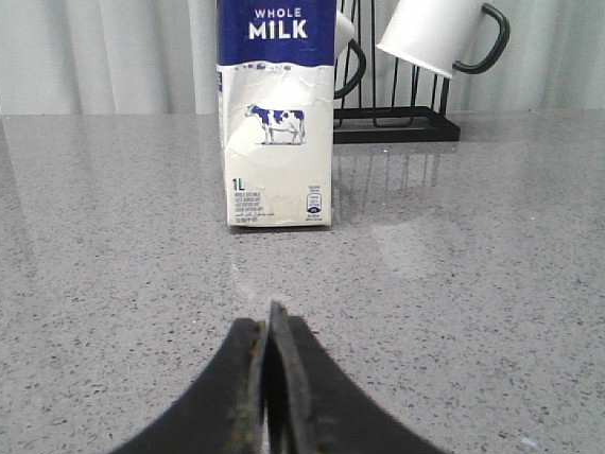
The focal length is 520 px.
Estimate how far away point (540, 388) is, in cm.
22.2
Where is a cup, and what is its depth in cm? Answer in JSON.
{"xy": [429, 34], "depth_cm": 51.6}
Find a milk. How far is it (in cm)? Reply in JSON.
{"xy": [276, 45], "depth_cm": 32.2}
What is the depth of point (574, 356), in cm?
24.1
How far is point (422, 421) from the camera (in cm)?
20.6
